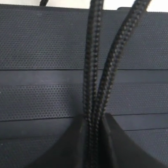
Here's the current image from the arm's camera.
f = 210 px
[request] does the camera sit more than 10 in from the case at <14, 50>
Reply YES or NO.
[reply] NO
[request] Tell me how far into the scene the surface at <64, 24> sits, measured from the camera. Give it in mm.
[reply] 161 mm
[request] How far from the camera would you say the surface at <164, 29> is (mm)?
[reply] 181 mm
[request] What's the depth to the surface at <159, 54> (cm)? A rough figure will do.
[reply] 17 cm
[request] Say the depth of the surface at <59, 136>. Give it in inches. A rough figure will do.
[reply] 5 in
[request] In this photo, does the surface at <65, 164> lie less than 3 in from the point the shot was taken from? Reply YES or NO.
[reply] YES
